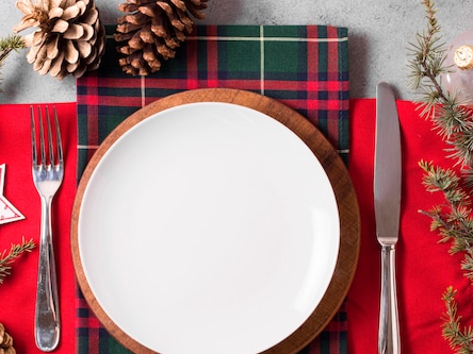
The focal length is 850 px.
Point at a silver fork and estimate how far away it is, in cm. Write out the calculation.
Pixel: (46, 249)
Edge pixels: (46, 106), (48, 351)
Apparent size = √((48 - 46)² + (351 - 106)²) = 245 px
True size ≈ 20.4 cm
Depth = focal length × true size / apparent size = 850 × 20.4 / 245 = 70.8 cm
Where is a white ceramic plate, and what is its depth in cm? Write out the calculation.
Pixel: (208, 233)
Edge pixels: (74, 226), (338, 239)
Apparent size = √((338 - 74)² + (239 - 226)²) = 264 px
True size ≈ 21.3 cm
Depth = focal length × true size / apparent size = 850 × 21.3 / 264 = 68.6 cm
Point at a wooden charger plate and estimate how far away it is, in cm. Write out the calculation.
Pixel: (208, 348)
Edge pixels: (99, 318), (340, 158)
Apparent size = √((340 - 99)² + (318 - 158)²) = 289 px
True size ≈ 23.4 cm
Depth = focal length × true size / apparent size = 850 × 23.4 / 289 = 68.8 cm
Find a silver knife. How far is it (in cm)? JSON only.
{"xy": [387, 221], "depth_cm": 69.8}
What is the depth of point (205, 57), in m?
0.70
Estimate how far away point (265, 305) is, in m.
0.68
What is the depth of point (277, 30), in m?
0.70
